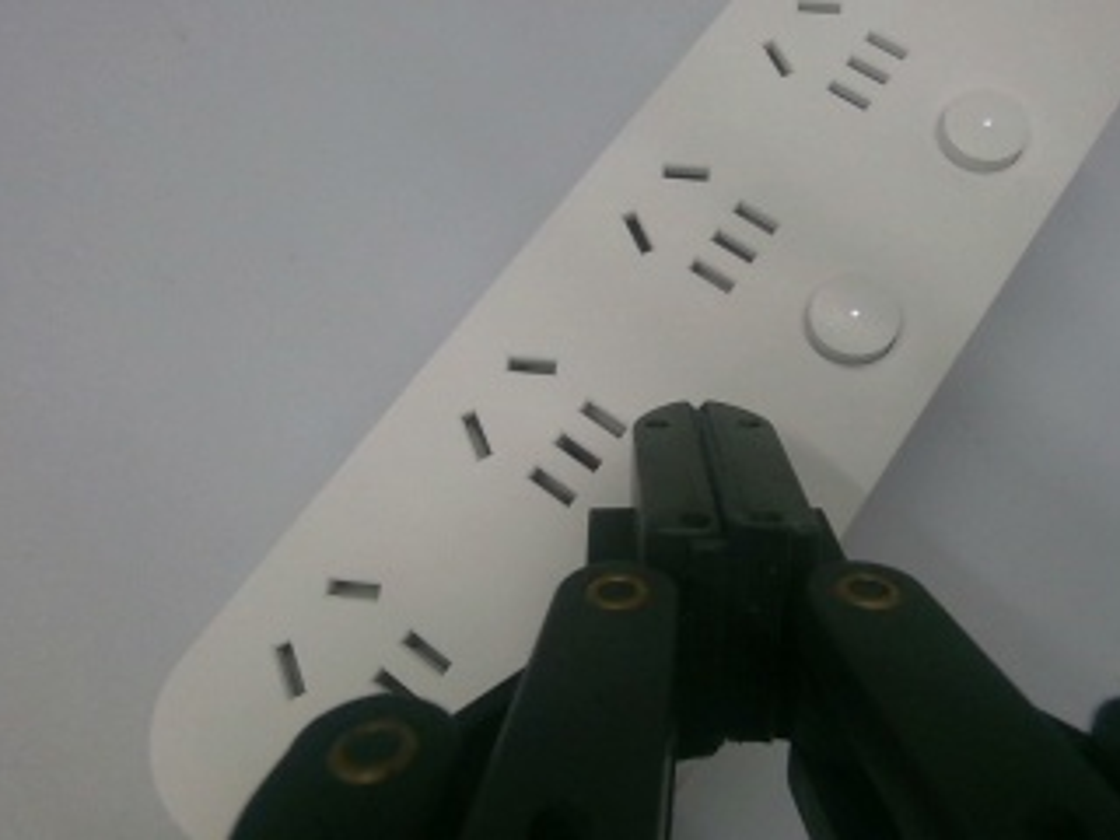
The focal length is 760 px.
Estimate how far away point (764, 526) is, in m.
0.072
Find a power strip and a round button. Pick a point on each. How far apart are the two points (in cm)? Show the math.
Power strip: at (768, 264), depth ≈ 11.8 cm
Round button: at (985, 120), depth ≈ 12.3 cm
Difference across the image ≈ 4.4 cm
Depth difference = 12.3 - 11.8 = 0.5 cm
Total distance = √(difference across the image² + depth difference²) = √(4.4² + 0.5²) = 4.4 cm
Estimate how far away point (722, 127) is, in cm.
12.6
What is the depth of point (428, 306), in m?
0.150
